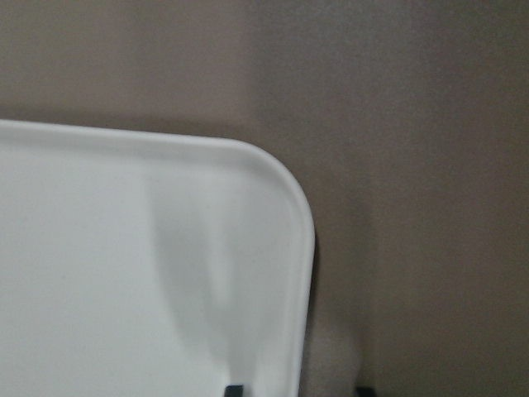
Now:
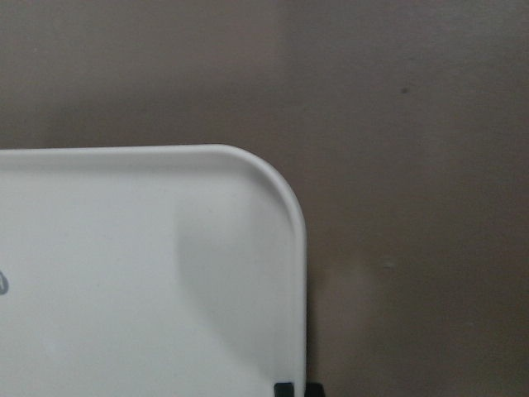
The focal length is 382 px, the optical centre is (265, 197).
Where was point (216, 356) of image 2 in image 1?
out of view
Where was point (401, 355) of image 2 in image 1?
out of view
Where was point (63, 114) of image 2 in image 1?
out of view
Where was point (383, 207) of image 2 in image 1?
out of view
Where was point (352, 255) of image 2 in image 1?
out of view
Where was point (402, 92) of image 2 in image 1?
out of view
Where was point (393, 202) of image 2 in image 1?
out of view
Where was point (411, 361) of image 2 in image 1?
out of view
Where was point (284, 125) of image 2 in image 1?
out of view
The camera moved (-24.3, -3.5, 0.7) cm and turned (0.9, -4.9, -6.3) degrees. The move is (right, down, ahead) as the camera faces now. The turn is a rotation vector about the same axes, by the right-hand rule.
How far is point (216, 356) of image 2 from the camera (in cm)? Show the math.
In image 1: out of view, so can't triangulate
Depth ≈ 15.4 cm
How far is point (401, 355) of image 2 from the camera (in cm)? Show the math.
In image 1: out of view, so can't triangulate
Depth ≈ 21.3 cm
